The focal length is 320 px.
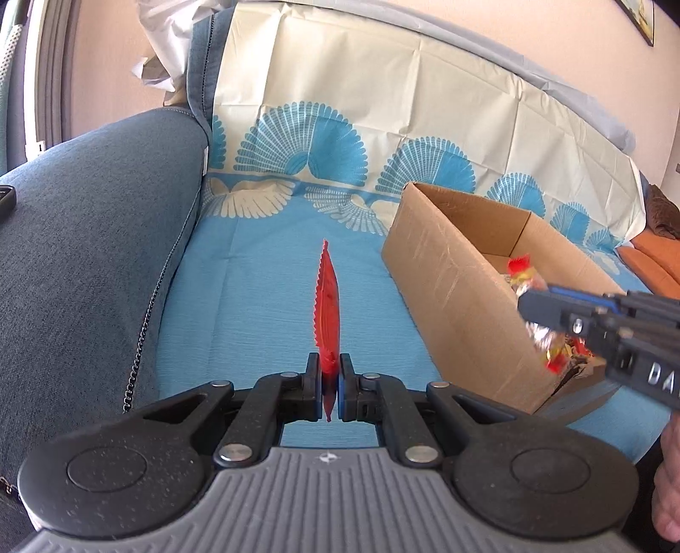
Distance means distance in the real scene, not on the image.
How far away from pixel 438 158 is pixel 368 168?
178 mm

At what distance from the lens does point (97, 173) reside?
0.658 ft

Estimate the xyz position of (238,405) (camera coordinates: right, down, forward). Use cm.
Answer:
(-2.9, 3.8, 9.3)

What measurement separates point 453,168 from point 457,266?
18.74 inches

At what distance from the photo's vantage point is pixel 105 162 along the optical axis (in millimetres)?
221

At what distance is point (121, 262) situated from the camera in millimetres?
195

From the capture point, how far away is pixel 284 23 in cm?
46.9

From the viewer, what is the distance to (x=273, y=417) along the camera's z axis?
77 millimetres

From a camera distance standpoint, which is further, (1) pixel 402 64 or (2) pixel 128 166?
(1) pixel 402 64

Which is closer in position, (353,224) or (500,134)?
(353,224)

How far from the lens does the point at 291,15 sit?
465 millimetres

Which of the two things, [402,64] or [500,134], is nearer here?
[402,64]

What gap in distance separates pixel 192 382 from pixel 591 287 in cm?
54.8

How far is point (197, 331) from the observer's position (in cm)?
30.2

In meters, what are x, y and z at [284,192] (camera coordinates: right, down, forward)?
(-0.090, -0.181, 0.600)

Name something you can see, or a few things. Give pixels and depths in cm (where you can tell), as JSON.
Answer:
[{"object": "candy", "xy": [527, 277], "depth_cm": 15.6}, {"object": "dark blue sofa armrest", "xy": [85, 238], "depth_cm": 15.9}, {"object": "orange cushion", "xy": [650, 267]}, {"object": "flat red snack packet", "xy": [328, 314], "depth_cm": 12.1}, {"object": "open cardboard box", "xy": [450, 297], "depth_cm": 31.8}]

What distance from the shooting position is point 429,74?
1.870ft

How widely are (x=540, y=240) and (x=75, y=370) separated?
0.640m
